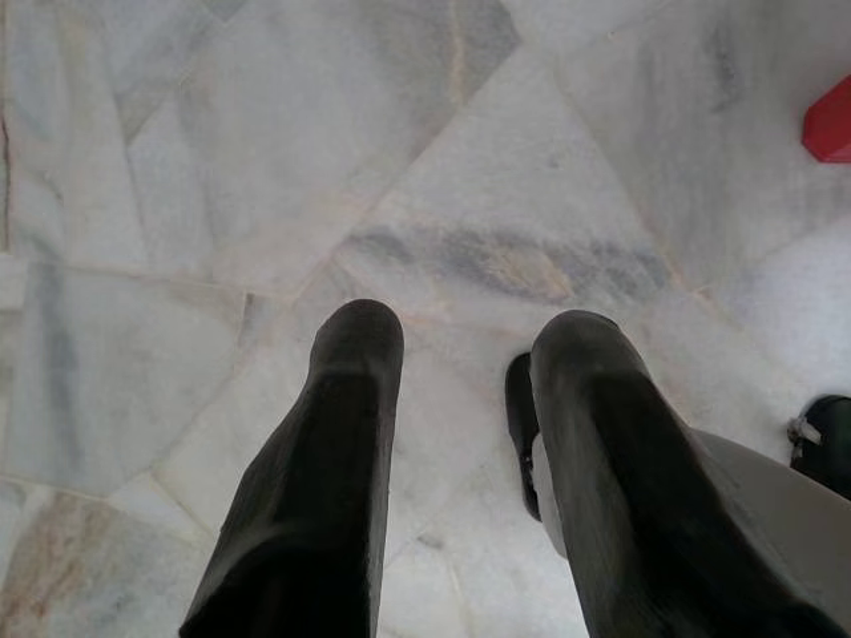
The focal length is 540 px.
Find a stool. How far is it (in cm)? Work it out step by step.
Location: (830, 121)
Edges: (825, 93), (825, 162)
Apparent size = 162 - 93 = 69 px
True size ≈ 7.1 cm
Distance = focal length * true size / apparent size = 540 * 7.1 / 69 = 55.6 cm
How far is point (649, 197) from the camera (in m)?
0.617
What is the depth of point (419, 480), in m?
0.656
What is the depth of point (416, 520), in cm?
65.6
